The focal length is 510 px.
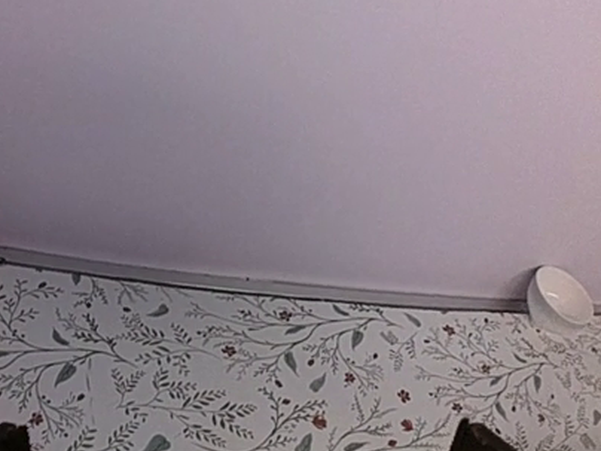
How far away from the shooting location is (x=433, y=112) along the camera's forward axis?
1.765ft

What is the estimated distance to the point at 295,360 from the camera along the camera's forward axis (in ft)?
1.86

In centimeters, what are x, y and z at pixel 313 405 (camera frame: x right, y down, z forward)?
(1.7, 19.5, 52.9)

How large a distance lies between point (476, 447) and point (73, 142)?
501 millimetres

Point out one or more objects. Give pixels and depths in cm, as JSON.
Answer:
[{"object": "bowl", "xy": [560, 295], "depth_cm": 75.5}]

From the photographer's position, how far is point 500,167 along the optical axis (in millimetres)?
604

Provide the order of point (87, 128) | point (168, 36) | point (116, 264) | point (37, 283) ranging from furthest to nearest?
point (116, 264)
point (37, 283)
point (87, 128)
point (168, 36)

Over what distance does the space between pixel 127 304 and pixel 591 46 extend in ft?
2.04

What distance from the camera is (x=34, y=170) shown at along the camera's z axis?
0.50 m

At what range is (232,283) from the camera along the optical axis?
0.63 meters

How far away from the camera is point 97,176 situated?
0.52 meters

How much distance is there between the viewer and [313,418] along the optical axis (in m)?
0.52

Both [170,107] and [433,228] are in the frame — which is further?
[433,228]

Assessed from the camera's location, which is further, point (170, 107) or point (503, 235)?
point (503, 235)

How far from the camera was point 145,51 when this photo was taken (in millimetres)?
441

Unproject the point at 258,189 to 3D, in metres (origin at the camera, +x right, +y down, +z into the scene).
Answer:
(-0.048, -0.040, 0.567)

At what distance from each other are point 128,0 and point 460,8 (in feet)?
1.05

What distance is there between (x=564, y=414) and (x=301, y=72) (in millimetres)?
572
